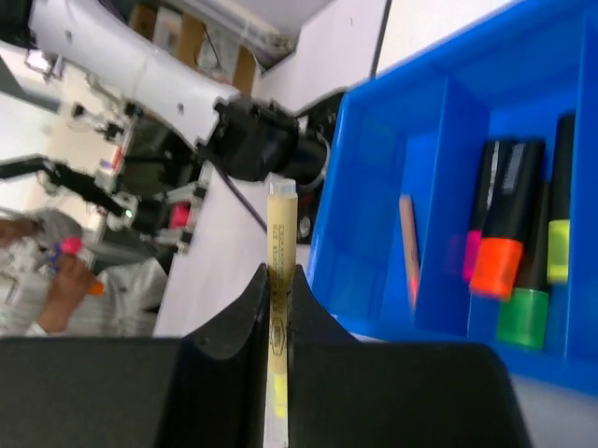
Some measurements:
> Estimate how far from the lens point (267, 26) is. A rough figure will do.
67cm.
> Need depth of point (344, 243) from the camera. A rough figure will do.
29cm.
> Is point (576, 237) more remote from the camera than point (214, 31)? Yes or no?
No.
